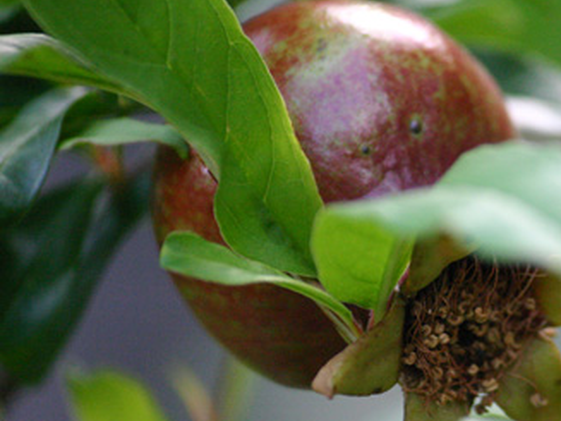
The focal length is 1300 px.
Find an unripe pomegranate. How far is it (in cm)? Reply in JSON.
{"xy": [448, 292], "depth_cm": 22.4}
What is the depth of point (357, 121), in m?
0.22
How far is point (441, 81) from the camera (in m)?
0.23
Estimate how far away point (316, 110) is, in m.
0.23
